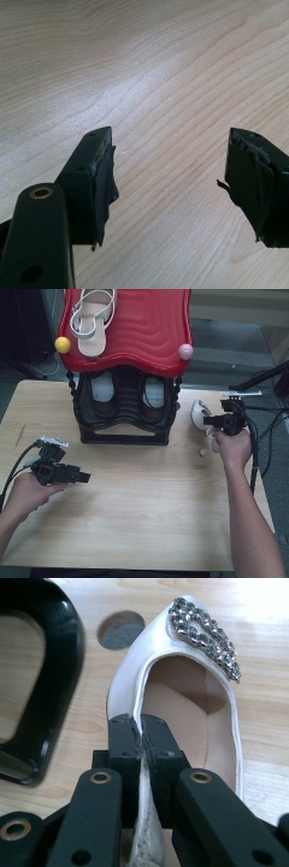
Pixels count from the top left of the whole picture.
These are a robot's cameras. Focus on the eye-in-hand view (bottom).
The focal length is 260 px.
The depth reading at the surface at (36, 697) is 230 mm.
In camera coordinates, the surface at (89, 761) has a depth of 211 mm.
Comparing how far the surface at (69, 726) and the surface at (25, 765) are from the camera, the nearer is the surface at (25, 765).
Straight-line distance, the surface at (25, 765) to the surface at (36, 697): 68 mm.
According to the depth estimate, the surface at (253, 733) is 199 mm from the camera.
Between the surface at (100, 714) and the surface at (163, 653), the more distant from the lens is the surface at (100, 714).
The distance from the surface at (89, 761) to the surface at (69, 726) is 39 mm.
